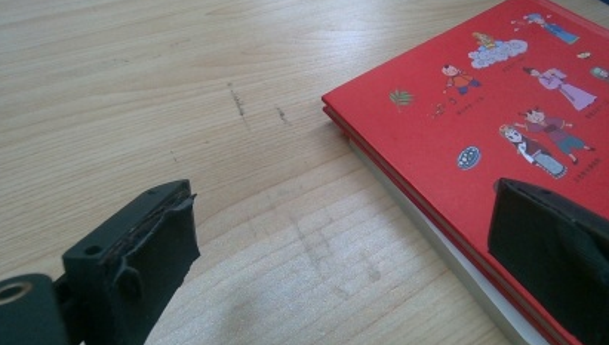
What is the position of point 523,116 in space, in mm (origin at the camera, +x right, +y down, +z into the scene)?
(109, -28, 158)

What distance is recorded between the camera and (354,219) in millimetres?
153

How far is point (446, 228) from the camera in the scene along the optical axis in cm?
13.3

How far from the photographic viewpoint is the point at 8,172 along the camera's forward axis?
0.165 m

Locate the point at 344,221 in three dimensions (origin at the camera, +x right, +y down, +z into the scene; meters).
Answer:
(0.019, 0.023, 0.152)

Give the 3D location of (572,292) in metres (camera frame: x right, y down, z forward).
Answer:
(0.056, 0.025, 0.066)

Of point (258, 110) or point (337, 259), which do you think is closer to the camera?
point (337, 259)

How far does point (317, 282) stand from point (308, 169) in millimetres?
58

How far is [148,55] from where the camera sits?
216mm

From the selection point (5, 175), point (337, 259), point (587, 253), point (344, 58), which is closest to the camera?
point (587, 253)

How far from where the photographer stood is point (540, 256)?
0.243ft

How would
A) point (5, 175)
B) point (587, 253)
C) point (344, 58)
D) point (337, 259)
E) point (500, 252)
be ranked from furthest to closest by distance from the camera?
1. point (344, 58)
2. point (5, 175)
3. point (337, 259)
4. point (500, 252)
5. point (587, 253)

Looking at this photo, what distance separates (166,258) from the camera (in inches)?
3.06

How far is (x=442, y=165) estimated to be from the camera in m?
0.144

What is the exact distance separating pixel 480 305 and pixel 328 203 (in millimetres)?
78

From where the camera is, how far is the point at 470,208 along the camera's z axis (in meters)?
0.133

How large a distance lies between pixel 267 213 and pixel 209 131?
6.2cm

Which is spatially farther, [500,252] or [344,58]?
[344,58]

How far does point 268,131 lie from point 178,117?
0.176 ft

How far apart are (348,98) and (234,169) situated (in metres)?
0.070

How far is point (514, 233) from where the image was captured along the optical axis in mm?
82

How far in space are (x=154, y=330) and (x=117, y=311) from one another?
7.8 cm
